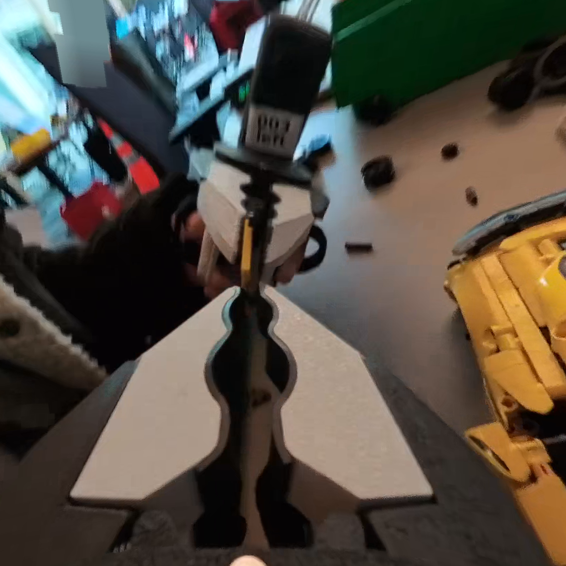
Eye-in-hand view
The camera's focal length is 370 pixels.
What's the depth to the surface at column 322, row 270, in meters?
~0.334 meters.
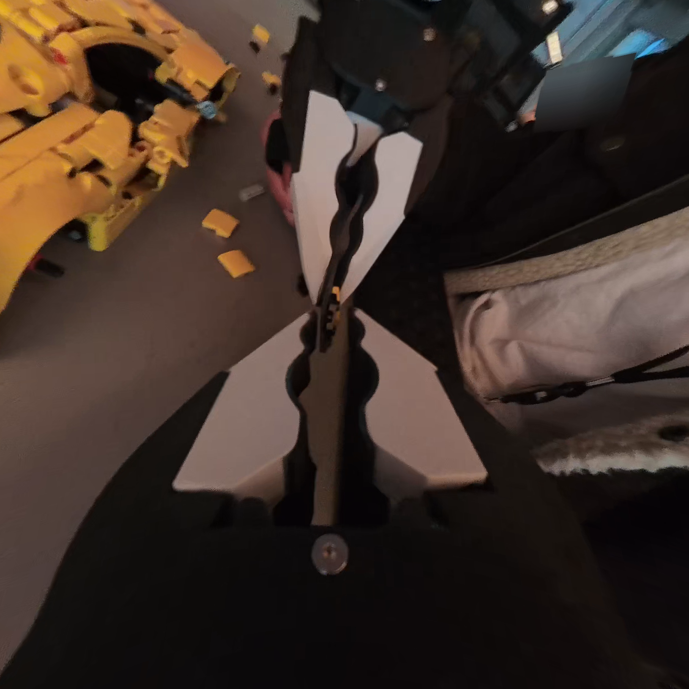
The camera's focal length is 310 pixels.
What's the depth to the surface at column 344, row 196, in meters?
~0.259 meters.
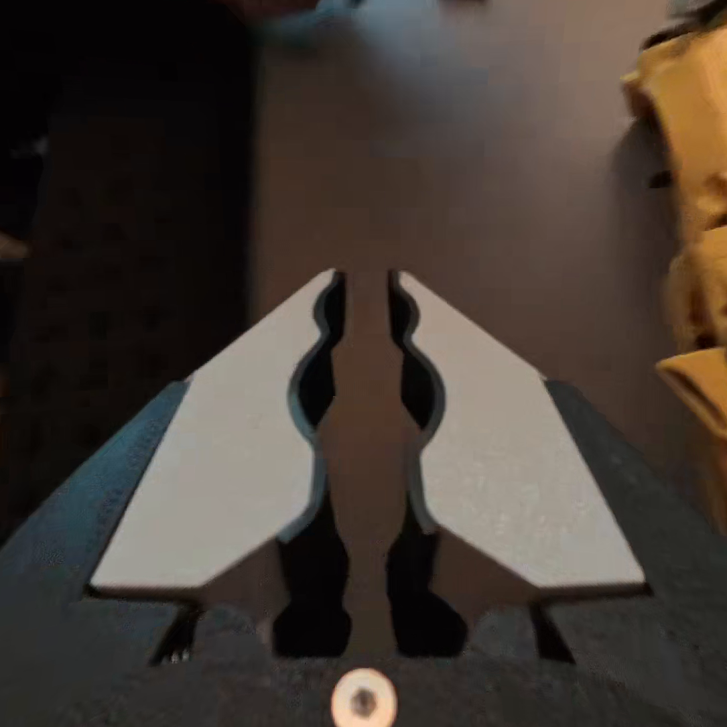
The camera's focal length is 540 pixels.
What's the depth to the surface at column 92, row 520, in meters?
~0.073 meters.
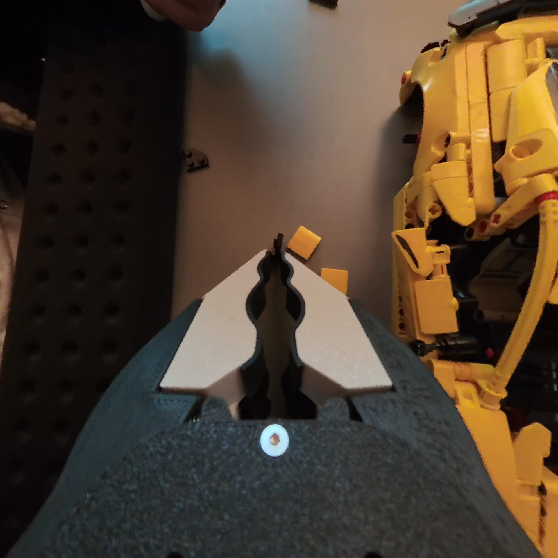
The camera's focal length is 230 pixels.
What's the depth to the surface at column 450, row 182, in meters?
~0.104 meters.
